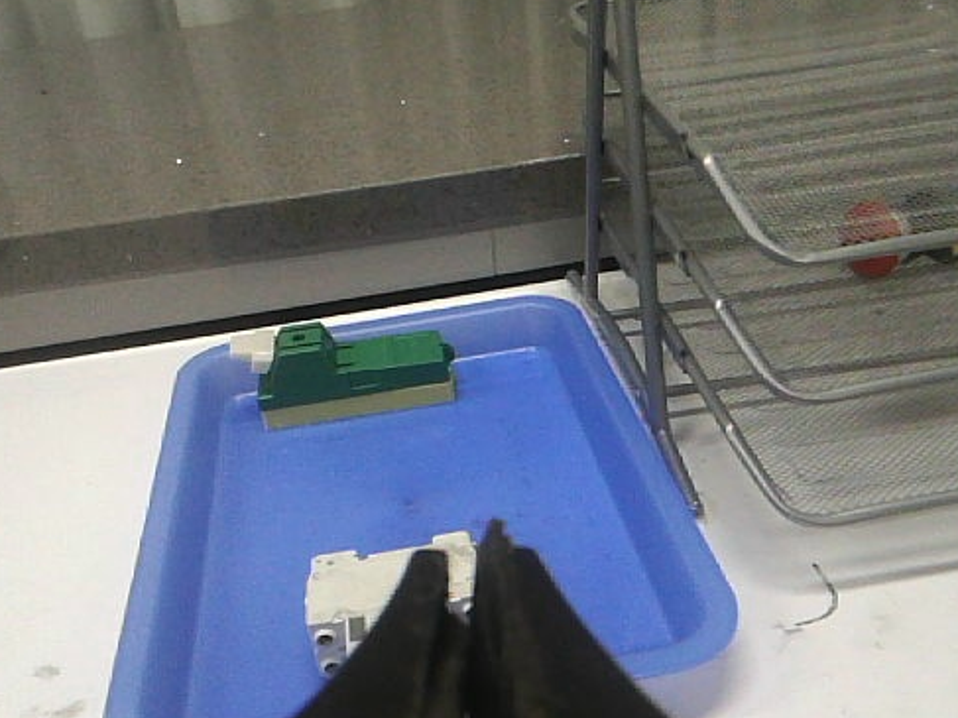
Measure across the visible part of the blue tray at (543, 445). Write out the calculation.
Physical size ≈ 25.8 cm
Edges: (136, 569), (665, 467)
Size in the image = √((665 − 136)² + (569 − 467)²) = 539 px
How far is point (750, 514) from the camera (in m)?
0.487
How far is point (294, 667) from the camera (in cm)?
43.1
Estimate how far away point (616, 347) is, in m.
0.597
